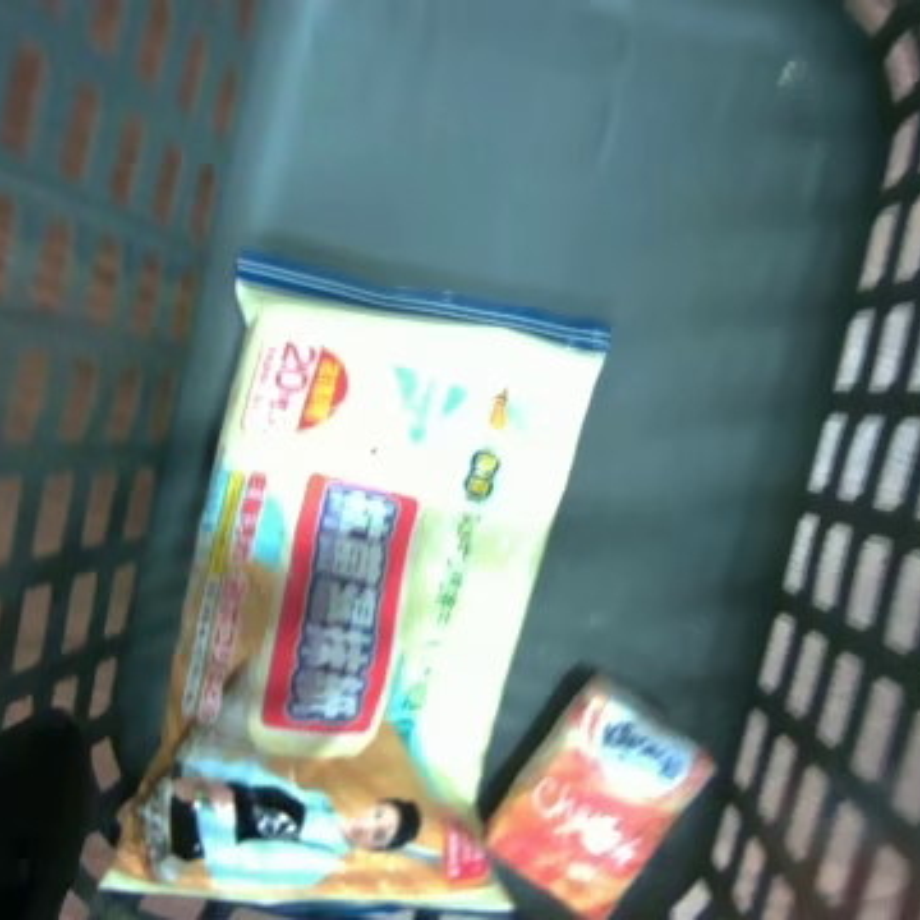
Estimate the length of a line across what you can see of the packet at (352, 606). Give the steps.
Actual size ~ 11.8 cm
Edge pixels: (191, 573), (514, 639)
Apparent size = sqrt((514 - 191)**2 + (639 - 573)**2) = 330 px
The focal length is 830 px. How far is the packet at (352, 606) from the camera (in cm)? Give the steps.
Depth = focal length * actual size / apparent size = 830 * 11.8 / 330 = 29.7 cm
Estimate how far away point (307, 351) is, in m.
0.293
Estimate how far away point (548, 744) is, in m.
0.304
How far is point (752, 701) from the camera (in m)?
0.305
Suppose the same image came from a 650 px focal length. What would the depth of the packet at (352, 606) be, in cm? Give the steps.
Depth = focal length * actual size / apparent size = 650 * 11.8 / 330 = 23.2 cm
